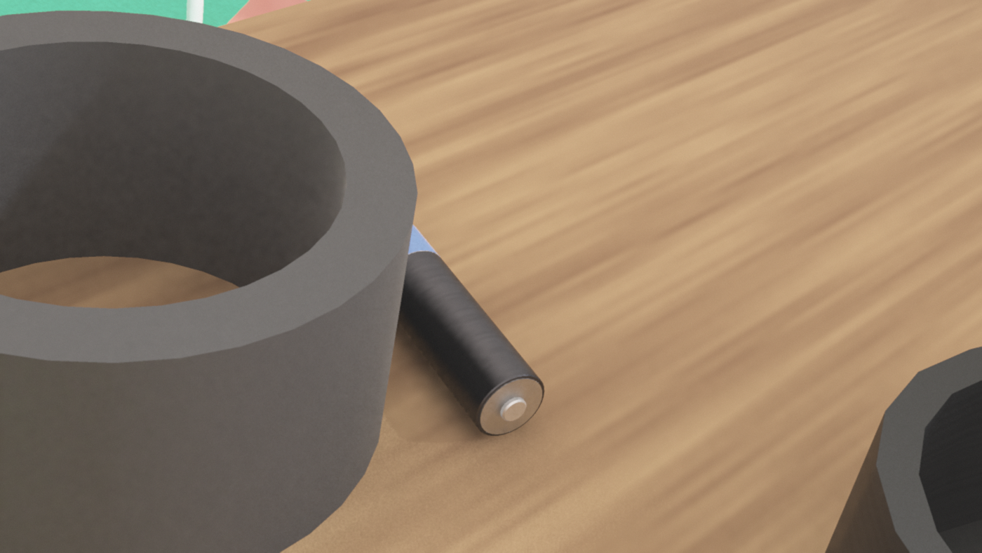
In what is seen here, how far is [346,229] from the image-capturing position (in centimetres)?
23.4

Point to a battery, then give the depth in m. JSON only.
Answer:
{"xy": [465, 344], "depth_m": 0.272}

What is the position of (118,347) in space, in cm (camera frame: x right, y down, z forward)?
(-5.1, 1.0, 20.4)

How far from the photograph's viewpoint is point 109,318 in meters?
0.208

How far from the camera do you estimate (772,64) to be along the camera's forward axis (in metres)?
0.410

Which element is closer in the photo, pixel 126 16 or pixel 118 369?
pixel 118 369

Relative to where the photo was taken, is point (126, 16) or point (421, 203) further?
point (421, 203)

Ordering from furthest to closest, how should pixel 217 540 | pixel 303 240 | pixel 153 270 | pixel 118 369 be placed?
1. pixel 153 270
2. pixel 303 240
3. pixel 217 540
4. pixel 118 369

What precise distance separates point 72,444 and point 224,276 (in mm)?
90

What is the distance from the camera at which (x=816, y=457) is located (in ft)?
0.927

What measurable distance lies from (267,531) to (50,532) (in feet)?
0.112

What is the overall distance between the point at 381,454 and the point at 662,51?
7.13 inches

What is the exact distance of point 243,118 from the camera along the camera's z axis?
0.274 metres

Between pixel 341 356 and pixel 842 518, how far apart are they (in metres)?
0.084

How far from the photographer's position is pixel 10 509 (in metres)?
0.217

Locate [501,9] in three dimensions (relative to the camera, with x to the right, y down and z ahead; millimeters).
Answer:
(3, -73, 410)

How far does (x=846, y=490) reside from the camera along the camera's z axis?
277mm

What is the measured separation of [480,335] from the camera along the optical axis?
273mm
